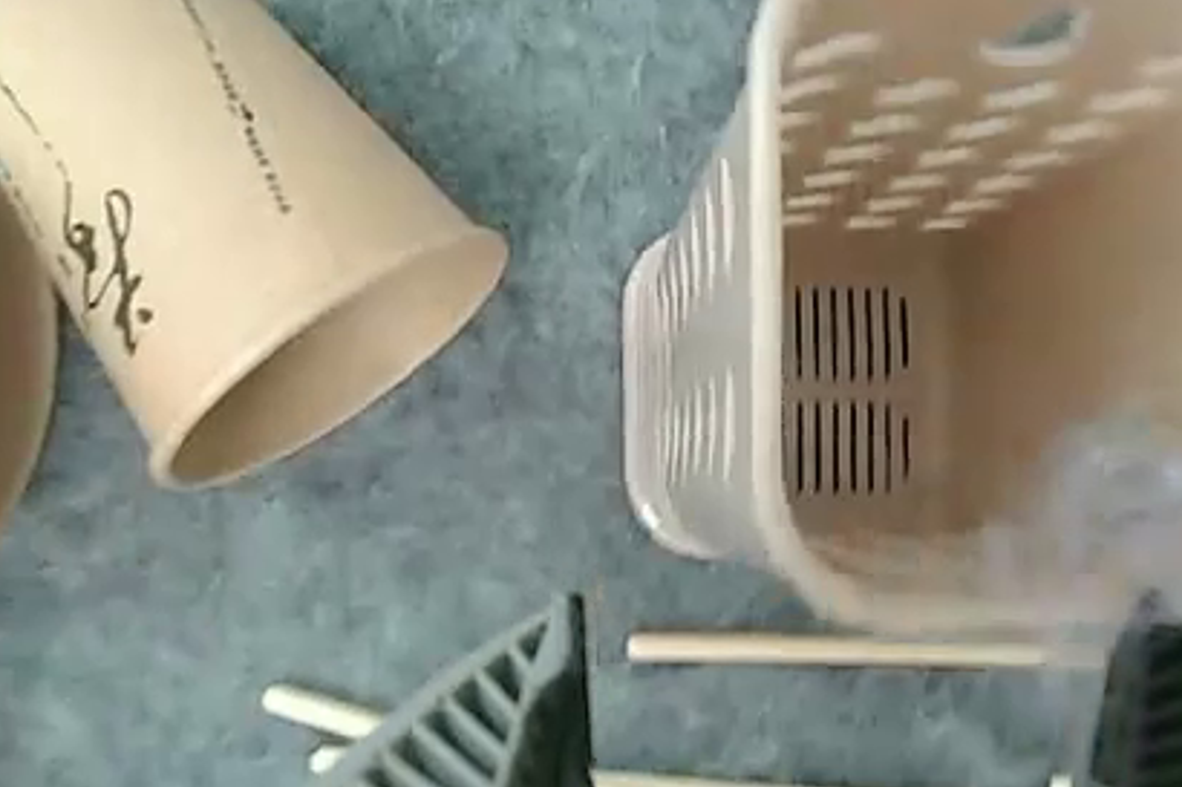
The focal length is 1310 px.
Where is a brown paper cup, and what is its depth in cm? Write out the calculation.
Position in the image: (258, 263)
Opposite edges: (41, 248), (337, 87)
Apparent span = √((337 − 41)² + (248 − 87)²) = 337 px
Real span ≈ 5.5 cm
Depth = focal length × real span / apparent span = 1310 × 5.5 / 337 = 21.4 cm
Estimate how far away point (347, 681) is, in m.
0.266
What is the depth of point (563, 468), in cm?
26.6
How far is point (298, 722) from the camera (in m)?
0.265
